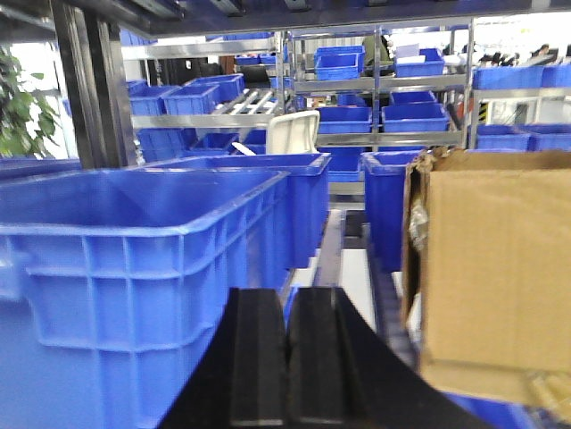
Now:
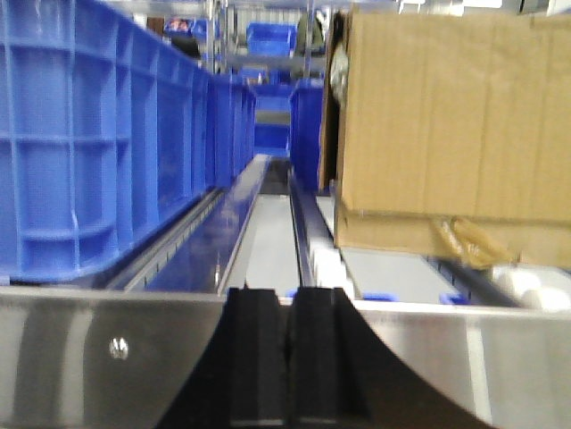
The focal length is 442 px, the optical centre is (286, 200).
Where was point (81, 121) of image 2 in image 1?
[187, 322]
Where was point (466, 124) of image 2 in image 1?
[557, 281]
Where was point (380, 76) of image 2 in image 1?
[461, 232]
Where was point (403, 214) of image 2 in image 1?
[492, 364]
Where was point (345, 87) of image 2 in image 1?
[425, 241]
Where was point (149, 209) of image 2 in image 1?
hidden
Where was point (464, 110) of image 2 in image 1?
[554, 267]
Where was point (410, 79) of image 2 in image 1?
[494, 236]
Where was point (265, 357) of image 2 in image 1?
on the gripper
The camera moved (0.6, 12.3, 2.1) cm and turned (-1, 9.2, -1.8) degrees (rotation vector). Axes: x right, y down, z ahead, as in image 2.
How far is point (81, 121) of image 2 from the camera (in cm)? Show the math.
Match in image 1: (187, 322)
Lens distortion: small
Without the rotation = (187, 322) rotated by (1, -9.2, 1.8) degrees = (106, 315)
Parallax in y = 315 - 121 = 194 px
Pixels from centre = 315 - 200 = 115 px
Depth = (focal length * move down - pixels from centre * move ahead) / parallax = (442 * 12.3 - 115 * 2.1) / 194 = (5436.6 - 241.5) / 194 = 5195.1 / 194 = 26.8 cm
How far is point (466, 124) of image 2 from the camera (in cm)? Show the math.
Match in image 1: (557, 281)
Lens distortion: small
Without the rotation = (557, 281) rotated by (1, -9.2, 1.8) degrees = (465, 274)
Parallax in y = 274 - 124 = 150 px
Pixels from centre = 274 - 200 = 74 px
Depth = (focal length * move down - pixels from centre * move ahead) / parallax = (442 * 12.3 - 74 * 2.1) / 150 = (5436.6 - 155.4) / 150 = 5281.2 / 150 = 35.2 cm
